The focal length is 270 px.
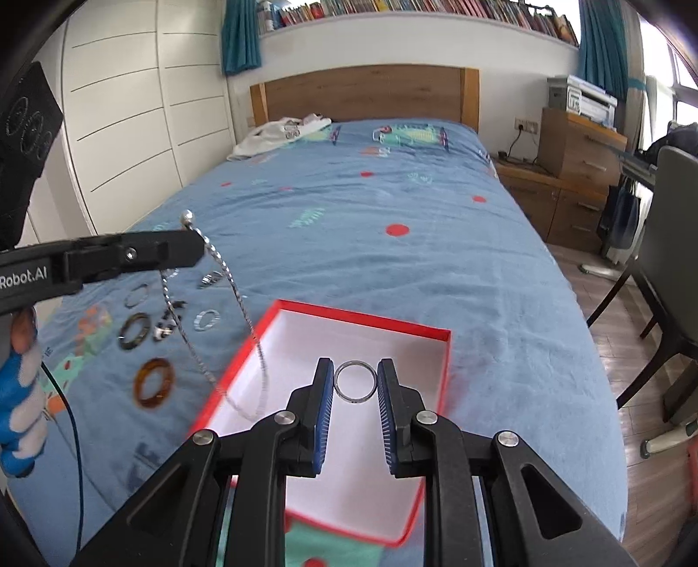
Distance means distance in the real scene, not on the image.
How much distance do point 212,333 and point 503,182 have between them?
4.923 feet

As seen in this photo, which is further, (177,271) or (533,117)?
(533,117)

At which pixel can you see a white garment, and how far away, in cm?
(279, 133), 126.7 cm

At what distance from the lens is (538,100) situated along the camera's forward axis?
107.2 cm

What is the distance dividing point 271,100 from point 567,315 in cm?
207.2

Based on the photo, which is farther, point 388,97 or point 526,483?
point 388,97

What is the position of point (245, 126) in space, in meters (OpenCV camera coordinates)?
(-0.887, -1.371, 1.708)

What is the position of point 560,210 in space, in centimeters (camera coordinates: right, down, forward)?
(121.1, -51.1, 118.8)

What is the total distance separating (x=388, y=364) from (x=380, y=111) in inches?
69.90

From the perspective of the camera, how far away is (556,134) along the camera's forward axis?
1016 mm

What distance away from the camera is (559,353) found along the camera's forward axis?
25.6 centimetres

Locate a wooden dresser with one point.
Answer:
[576,175]

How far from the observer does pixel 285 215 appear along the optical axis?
58.1cm

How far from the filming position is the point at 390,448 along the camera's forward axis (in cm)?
7.3

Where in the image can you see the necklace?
(244, 323)

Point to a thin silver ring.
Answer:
[356,382]

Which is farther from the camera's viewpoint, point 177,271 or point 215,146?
point 215,146

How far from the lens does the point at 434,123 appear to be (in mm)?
1166

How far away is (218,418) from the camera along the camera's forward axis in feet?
0.74

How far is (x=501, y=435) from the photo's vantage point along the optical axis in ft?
0.21

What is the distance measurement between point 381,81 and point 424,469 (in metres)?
1.85

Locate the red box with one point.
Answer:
(441,375)
